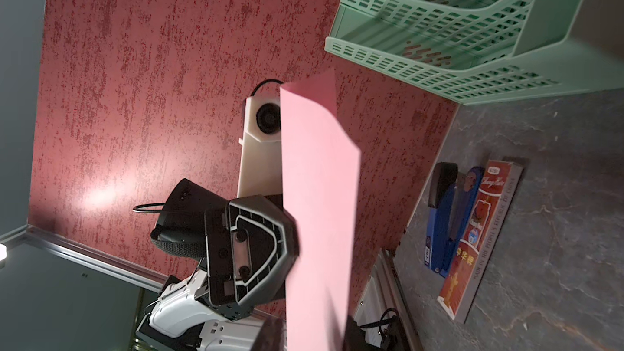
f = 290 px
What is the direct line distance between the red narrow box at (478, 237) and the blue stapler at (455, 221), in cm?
5.0 centimetres.

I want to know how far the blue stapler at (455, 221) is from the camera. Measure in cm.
41.4 centimetres.

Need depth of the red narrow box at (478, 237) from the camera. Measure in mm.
365 millimetres.

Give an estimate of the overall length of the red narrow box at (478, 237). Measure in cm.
19.3 centimetres.

